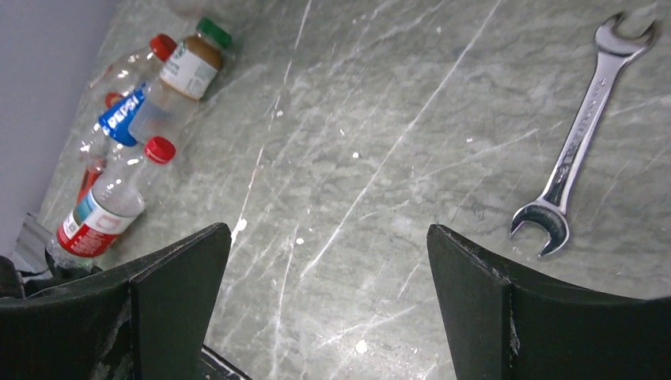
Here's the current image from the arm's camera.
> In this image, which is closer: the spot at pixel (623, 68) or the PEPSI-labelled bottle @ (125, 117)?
The spot at pixel (623, 68)
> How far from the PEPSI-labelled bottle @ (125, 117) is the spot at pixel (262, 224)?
0.263 meters
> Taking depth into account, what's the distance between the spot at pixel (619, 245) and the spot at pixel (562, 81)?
0.116 meters
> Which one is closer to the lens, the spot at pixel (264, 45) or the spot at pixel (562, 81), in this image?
The spot at pixel (562, 81)
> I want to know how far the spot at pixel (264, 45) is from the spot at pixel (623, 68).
0.348 meters
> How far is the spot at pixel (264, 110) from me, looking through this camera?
0.385 meters
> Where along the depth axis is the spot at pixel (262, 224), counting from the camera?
0.349 meters
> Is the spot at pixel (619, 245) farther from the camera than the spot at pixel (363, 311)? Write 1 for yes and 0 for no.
0
